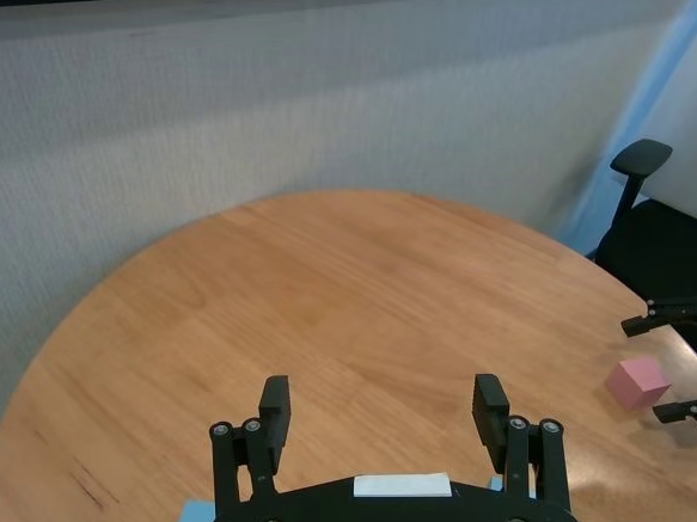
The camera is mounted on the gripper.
Q: In terms of distance to the camera, which is greater: the surface at <75, 410> or the surface at <243, 239>?
A: From the camera's viewpoint, the farther of the surface at <75, 410> and the surface at <243, 239> is the surface at <243, 239>.
Q: Please tell me the depth of the surface at <18, 169> as seen from the camera.
A: The camera sees the surface at <18, 169> at a depth of 0.396m.
Q: Estimate the distance that separates the surface at <90, 492> and the surface at <75, 410>.
A: The distance from the surface at <90, 492> to the surface at <75, 410> is 0.069m.
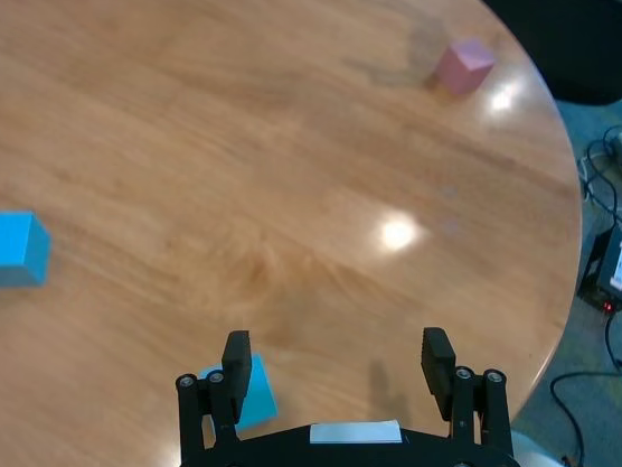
Q: In terms of distance to the camera, which is greater: the surface at <30, 72> or the surface at <185, 281>?
A: From the camera's viewpoint, the farther of the surface at <30, 72> and the surface at <185, 281> is the surface at <30, 72>.
Q: Please tell me the depth of the surface at <361, 169> as seen from the camera.
A: The camera sees the surface at <361, 169> at a depth of 0.315m.
Q: Estimate the distance that separates the surface at <30, 72> and the surface at <361, 169>.
A: The distance from the surface at <30, 72> to the surface at <361, 169> is 0.241m.
